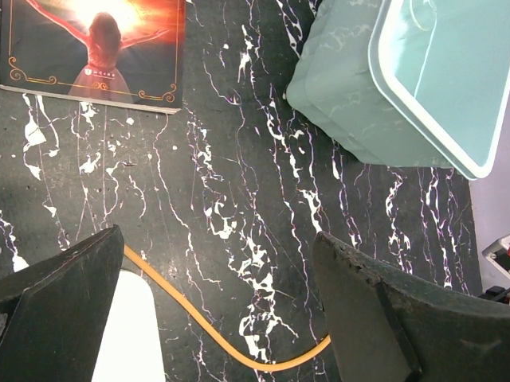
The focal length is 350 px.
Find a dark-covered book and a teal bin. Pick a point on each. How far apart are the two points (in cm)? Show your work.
Dark-covered book: pixel (91, 51), depth ≈ 28.5 cm
Teal bin: pixel (438, 83), depth ≈ 44.8 cm
Gap across the image ≈ 39.6 cm
Depth gap = 44.8 - 28.5 = 16.3 cm
Distance = √(gap across the image² + depth gap²) = √(39.6² + 16.3²) = 42.8 cm
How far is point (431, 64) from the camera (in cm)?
47.0
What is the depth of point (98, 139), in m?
0.299
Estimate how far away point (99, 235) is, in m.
0.135
